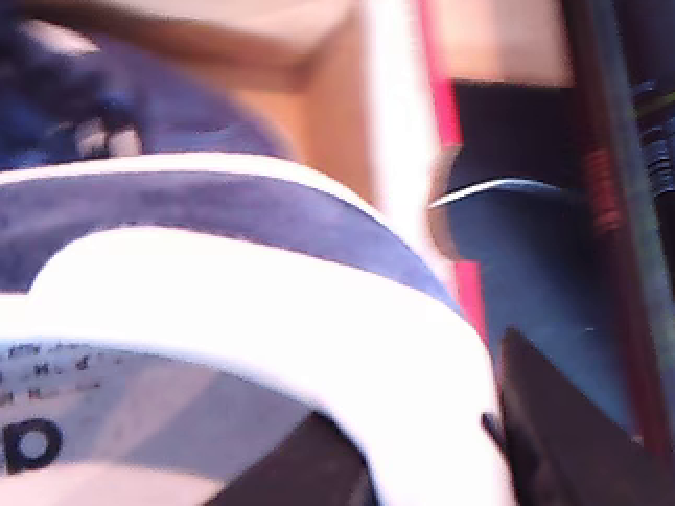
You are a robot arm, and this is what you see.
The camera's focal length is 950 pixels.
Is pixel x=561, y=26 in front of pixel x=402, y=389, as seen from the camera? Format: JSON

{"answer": false}

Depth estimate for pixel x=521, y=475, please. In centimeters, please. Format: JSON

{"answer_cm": 10.7}

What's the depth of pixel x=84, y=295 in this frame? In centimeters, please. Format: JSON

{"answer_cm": 9.9}

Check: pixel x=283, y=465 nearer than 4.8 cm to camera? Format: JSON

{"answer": false}

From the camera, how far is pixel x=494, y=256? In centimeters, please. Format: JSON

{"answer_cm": 45.7}

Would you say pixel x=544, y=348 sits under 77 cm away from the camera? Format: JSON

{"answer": true}

